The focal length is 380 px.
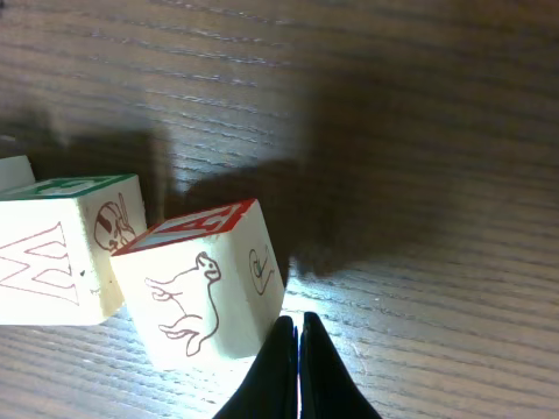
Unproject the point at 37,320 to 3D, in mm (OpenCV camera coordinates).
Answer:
(-57, 26, 91)

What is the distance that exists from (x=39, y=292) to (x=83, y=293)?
0.036ft

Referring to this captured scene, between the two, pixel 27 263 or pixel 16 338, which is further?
pixel 16 338

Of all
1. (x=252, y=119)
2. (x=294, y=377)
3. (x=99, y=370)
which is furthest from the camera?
(x=99, y=370)

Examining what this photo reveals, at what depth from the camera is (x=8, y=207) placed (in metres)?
0.084

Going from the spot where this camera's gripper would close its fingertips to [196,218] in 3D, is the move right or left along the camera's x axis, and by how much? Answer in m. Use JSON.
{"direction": "left", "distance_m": 0.025}

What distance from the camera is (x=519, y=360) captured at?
0.357 feet

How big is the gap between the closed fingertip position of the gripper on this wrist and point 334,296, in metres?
0.023

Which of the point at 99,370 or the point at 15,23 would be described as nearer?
the point at 15,23

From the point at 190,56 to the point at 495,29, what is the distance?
76 mm

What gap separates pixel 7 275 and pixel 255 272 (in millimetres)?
57

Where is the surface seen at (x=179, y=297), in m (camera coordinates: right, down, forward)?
(-0.021, 0.019, 0.082)

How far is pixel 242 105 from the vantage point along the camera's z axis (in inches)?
3.95

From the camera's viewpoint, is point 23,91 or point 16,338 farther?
point 16,338

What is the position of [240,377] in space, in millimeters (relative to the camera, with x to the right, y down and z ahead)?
(-13, 55, 124)

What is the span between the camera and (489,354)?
11.0cm

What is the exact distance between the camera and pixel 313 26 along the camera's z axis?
0.304 feet

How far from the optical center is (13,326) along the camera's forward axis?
13.1 cm

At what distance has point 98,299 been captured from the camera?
8.7cm

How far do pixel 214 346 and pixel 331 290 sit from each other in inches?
1.61

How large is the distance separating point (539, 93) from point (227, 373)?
120mm

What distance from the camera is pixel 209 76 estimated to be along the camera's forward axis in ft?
0.327

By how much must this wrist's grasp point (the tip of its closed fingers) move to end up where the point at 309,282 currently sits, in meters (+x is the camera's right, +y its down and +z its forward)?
(0.006, -0.013, 0.016)

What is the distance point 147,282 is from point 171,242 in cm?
1.0

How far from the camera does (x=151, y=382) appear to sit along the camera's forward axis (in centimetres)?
12.9

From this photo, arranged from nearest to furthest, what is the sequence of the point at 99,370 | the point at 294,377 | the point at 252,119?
the point at 294,377 → the point at 252,119 → the point at 99,370

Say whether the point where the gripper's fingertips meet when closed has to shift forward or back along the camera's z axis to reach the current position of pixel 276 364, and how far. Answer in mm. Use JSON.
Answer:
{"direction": "back", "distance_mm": 27}
